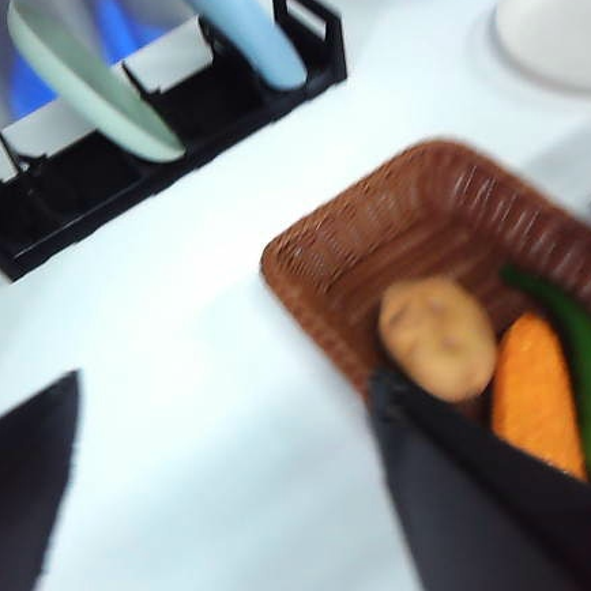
[INFO] the orange corn offset left or right of the fingertips: Right 19 centimetres.
[INFO] the tan potato L-R distance from jaws: Right 14 centimetres.
[INFO] the tan potato approach-axis distance ahead of gripper: 25 centimetres.
[INFO] forward distance from the fingertips along the approach axis to the orange corn: 21 centimetres.
